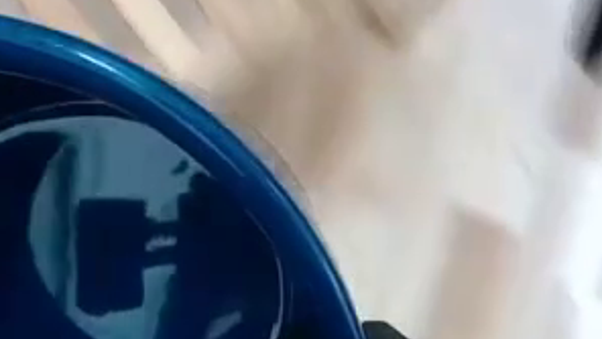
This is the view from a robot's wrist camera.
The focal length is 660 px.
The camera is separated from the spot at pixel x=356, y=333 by 3.2 inches.
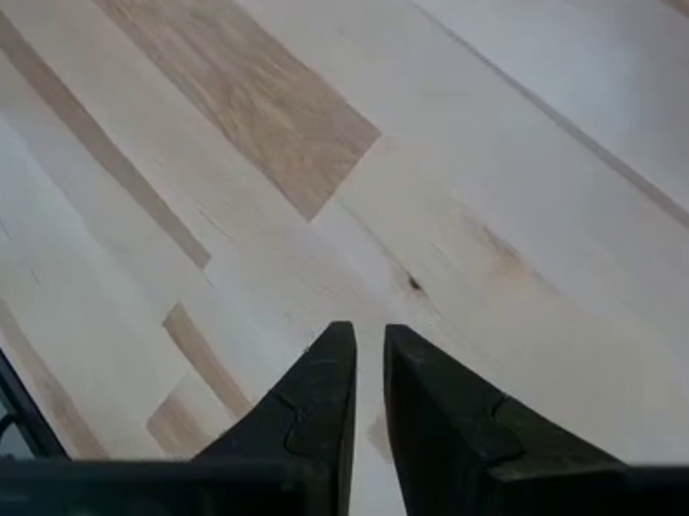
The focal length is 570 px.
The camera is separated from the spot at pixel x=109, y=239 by 11.1 inches.
